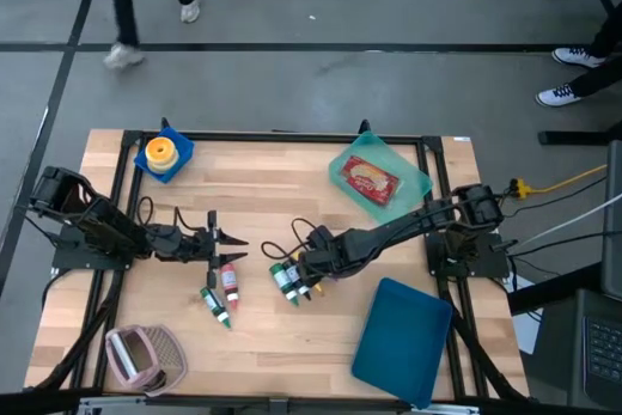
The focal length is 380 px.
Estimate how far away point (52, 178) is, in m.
0.68
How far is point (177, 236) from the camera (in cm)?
81.6
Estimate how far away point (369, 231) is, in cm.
77.3
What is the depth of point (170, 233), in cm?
81.6
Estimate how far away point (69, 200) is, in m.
0.72
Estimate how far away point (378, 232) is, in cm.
75.7
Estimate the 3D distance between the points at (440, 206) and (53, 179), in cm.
69.8
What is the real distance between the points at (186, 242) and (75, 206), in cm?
24.6
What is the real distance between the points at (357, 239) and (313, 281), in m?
0.21
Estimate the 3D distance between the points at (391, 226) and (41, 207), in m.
0.65
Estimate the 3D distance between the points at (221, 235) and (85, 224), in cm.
29.5
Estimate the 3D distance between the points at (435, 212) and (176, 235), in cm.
51.9
